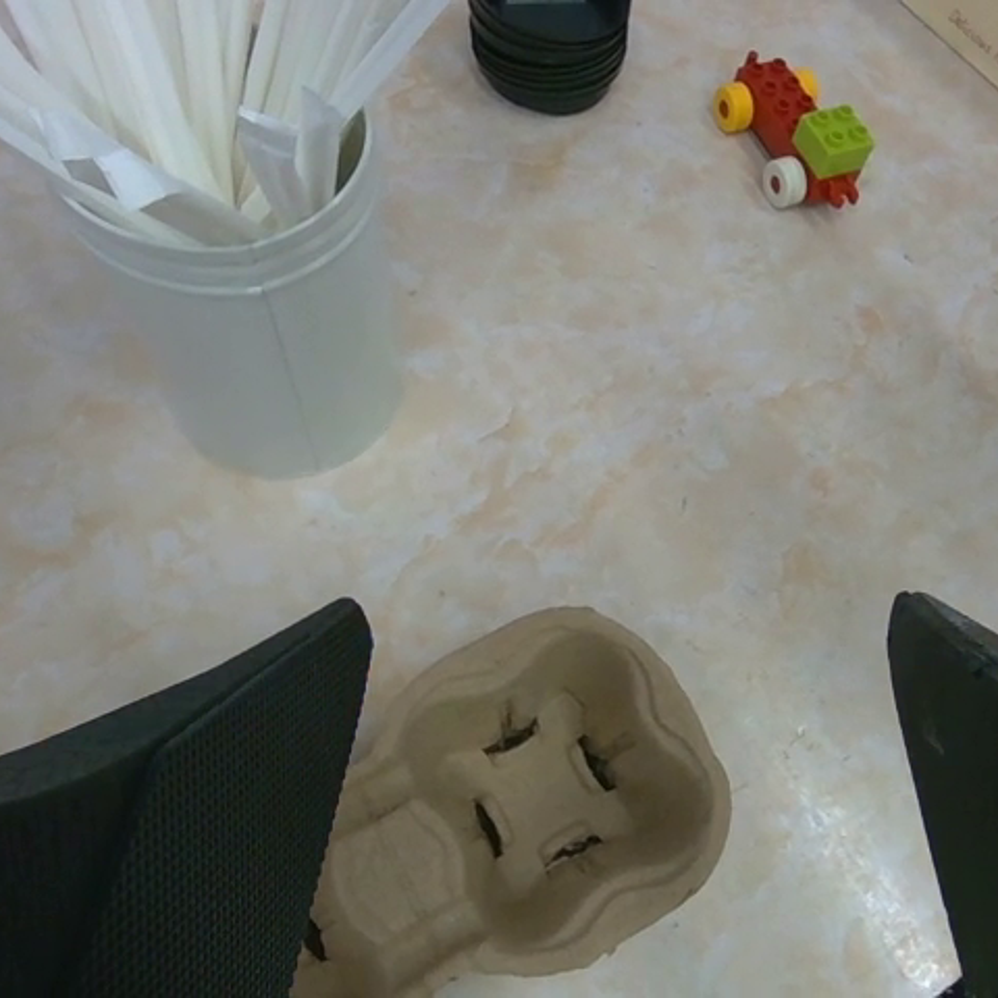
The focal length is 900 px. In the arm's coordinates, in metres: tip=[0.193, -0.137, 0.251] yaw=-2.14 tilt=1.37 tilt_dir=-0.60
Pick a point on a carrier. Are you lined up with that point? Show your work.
Carrier: pixel (564, 772)
Where the gripper would land, going straight down: (548, 813)
Offset right in the image ≈ 0.005 m
Offset up in the image ≈ 0.015 m
Image right, in the arm's axes = (cos(yaw), sin(yaw)) = (cos(-2.14), sin(-2.14)) = (-0.539, -0.842)
Image up, in the arm's axes = (-sin(yaw), cos(yaw)) = (0.842, -0.539)
Move = offset right · image right + offset up · image up = 0.005 · (-0.539, -0.842) + 0.015 · (0.842, -0.539) = (0.010, -0.012) m
New position = tip + move = (0.193, -0.137) + (0.010, -0.012) = (0.203, -0.149) m
Length of the move = √(0.010² + (-0.012)²) = 0.016 m
Lined up (within 0.02 m)? 0.016 < 0.02, so yes
